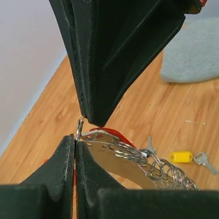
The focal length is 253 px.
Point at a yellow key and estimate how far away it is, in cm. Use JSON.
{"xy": [180, 156], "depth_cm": 49.8}
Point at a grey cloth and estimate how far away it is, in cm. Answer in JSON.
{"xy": [208, 50], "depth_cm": 58.5}
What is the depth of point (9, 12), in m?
0.787
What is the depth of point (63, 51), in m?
0.961
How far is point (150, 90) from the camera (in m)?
0.641
